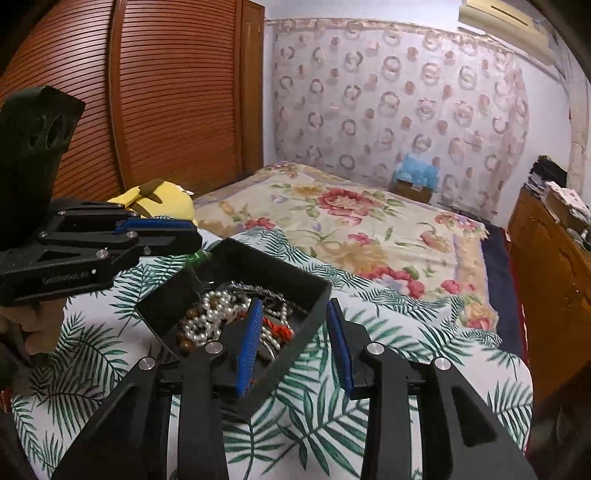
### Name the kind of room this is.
A bedroom

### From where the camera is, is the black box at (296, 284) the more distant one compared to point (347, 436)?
Yep

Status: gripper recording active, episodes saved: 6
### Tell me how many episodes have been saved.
6 episodes

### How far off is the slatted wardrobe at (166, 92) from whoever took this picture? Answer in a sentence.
The slatted wardrobe at (166, 92) has a depth from the camera of 676 millimetres.

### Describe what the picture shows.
A black gripper with blue-edged jaws is around an open black box of beaded jewellery on a bed in a room with a wooden wardrobe, a patterned curtain and a wooden cabinet.

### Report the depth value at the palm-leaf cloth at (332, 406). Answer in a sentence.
The range from the camera to the palm-leaf cloth at (332, 406) is 152 millimetres.

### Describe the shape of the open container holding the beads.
It is a rectangular box with an open top.

